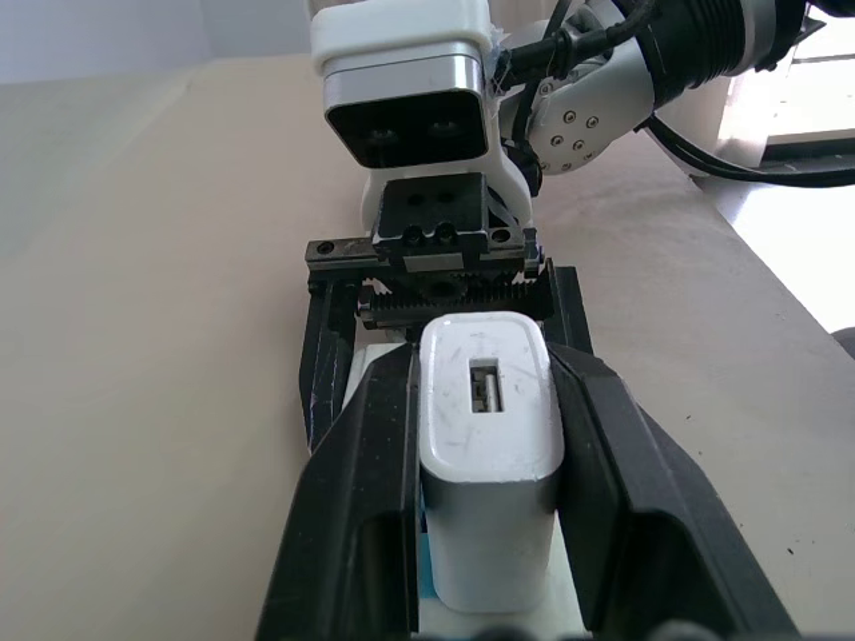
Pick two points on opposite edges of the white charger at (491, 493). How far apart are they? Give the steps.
True size ≈ 5.6 cm
Edges: (491, 313), (491, 612)
Apparent size = 612 - 313 = 299 px
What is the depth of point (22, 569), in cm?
15.0
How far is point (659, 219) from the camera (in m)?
0.268
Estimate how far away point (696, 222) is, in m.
0.263
